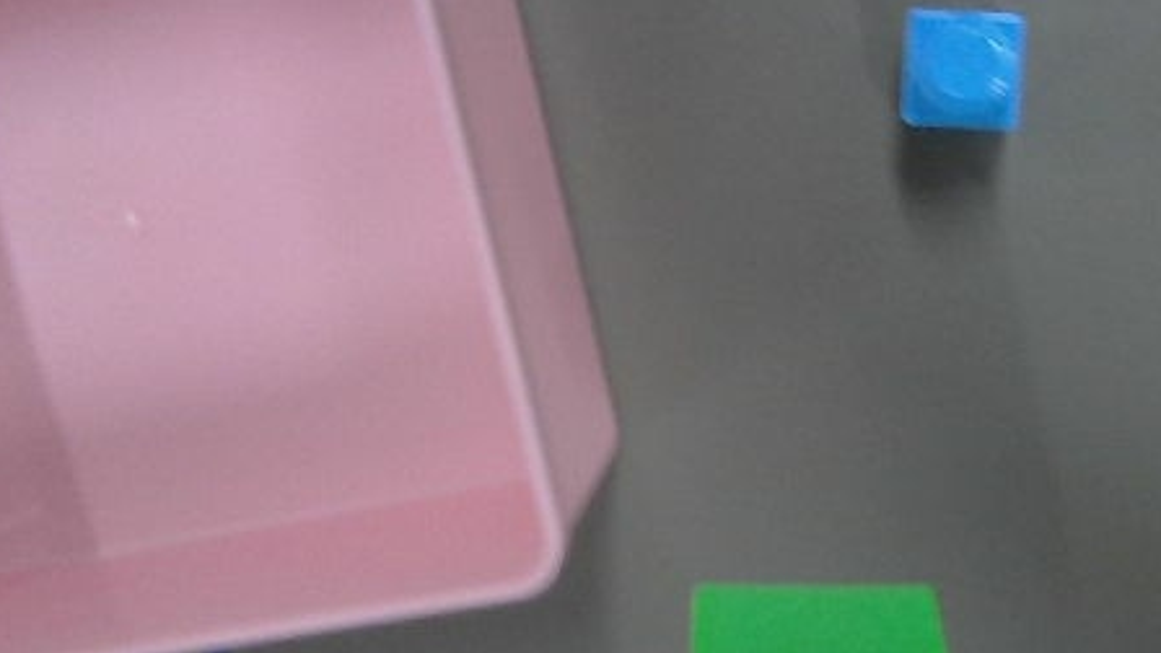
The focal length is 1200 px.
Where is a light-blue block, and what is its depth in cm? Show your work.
Pixel: (965, 55)
Opposite edges: (905, 65), (1022, 74)
Span in the image = sqrt((1022 - 905)^2 + (74 - 65)^2) = 117 px
Actual span: about 3.1 cm
Depth = focal length * actual span / span in the image = 1200 * 3.1 / 117 = 31.8 cm
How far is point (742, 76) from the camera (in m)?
0.384
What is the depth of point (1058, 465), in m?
0.378
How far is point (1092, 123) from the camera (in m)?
0.367
